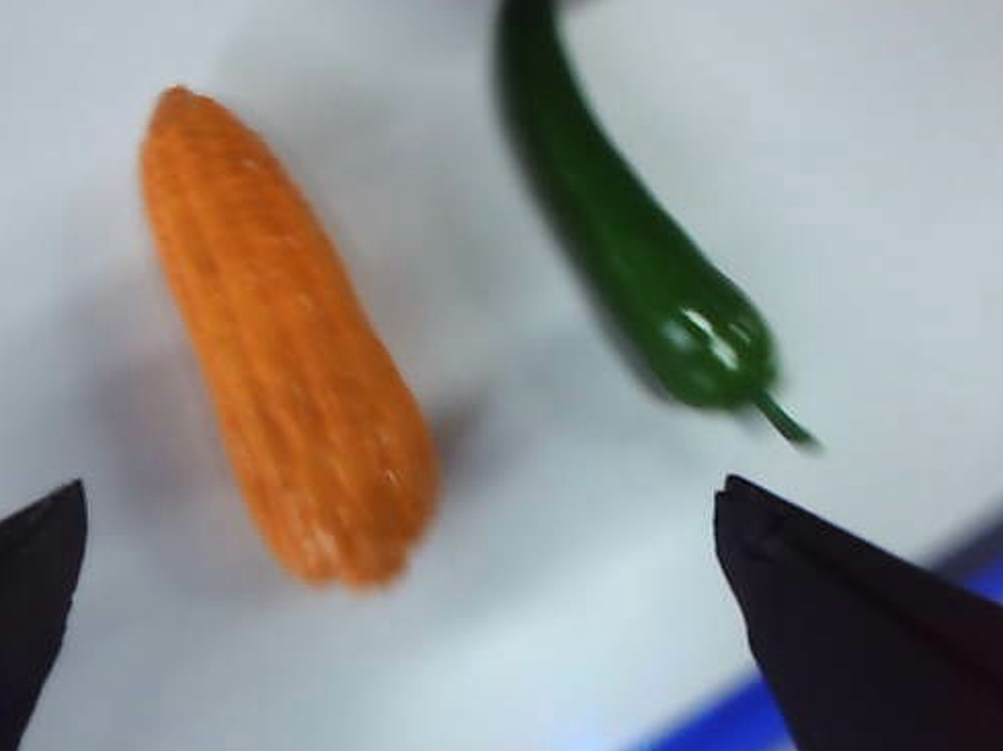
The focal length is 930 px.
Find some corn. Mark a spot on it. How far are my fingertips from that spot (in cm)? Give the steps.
Where the fingertips would meet: at (405, 511), depth ≈ 13.3 cm
Corn: at (290, 364), depth ≈ 20.7 cm
Forward = object depth - fingertip depth = 20.7 - 13.3 = 7.4 cm
Right of the fingertips ≈ -2.6 cm
Down from the fingertips ≈ -1.8 cm
Total distance = √(forward² + right² + down²) = √(7.4² + (-2.6)² + (-1.8)²) = 8.0 cm
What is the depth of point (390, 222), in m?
0.277
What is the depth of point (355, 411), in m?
0.205
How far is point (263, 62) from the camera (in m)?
0.286
